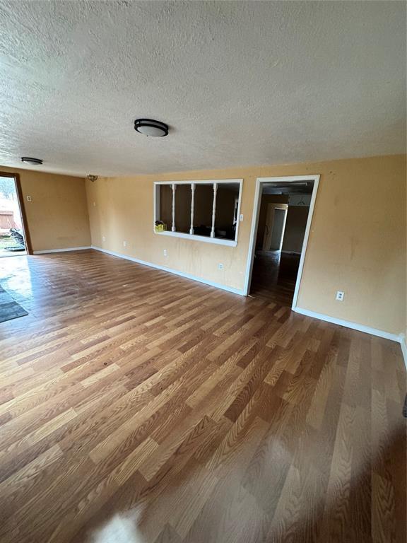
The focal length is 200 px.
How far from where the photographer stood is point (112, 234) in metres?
6.43

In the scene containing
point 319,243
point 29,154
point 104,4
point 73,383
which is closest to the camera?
point 104,4

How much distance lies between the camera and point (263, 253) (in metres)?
8.08

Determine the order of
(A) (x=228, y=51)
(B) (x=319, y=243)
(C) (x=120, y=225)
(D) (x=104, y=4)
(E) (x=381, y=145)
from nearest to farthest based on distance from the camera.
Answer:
(D) (x=104, y=4) → (A) (x=228, y=51) → (E) (x=381, y=145) → (B) (x=319, y=243) → (C) (x=120, y=225)

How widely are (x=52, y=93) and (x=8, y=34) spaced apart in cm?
60

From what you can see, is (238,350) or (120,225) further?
(120,225)

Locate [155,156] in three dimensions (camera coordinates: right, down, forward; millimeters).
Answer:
(-766, -1817, 3227)

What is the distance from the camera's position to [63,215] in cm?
651

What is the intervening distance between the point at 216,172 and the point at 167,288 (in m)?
2.46

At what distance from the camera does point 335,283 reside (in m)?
3.02

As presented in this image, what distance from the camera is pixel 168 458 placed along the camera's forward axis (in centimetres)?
127

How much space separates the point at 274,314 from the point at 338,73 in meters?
2.76

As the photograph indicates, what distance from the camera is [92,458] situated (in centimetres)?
124

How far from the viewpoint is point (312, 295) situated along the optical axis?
3.24 metres

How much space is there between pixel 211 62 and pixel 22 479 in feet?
8.32

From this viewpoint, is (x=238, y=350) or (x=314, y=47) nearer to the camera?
(x=314, y=47)

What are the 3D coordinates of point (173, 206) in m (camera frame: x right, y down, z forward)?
(-0.72, -1.55, 4.90)

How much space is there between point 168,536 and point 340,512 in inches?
35.2

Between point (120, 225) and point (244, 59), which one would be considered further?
point (120, 225)

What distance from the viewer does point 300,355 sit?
229 cm

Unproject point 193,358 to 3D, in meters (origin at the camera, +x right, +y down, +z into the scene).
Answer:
(-0.10, 0.91, 2.13)

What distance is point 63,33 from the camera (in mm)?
1005

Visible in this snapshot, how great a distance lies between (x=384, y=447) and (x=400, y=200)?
2.56 metres
